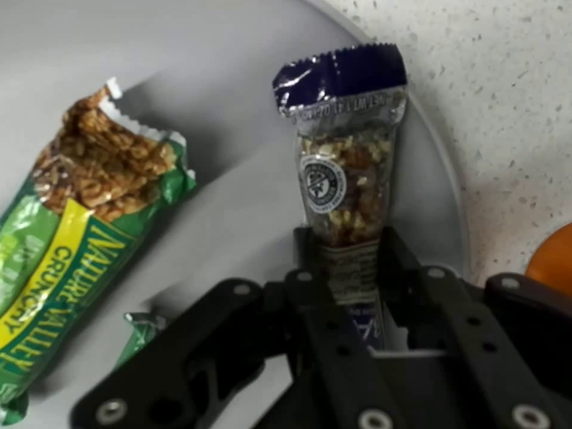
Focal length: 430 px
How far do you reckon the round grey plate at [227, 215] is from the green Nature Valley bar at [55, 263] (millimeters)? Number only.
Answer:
63
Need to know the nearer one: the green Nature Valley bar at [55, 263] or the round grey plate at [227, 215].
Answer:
green Nature Valley bar
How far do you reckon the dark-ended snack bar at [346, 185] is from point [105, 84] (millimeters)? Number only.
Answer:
84
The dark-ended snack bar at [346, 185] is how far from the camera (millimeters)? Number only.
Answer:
143
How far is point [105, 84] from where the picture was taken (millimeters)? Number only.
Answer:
137
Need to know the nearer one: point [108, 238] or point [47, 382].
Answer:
point [108, 238]
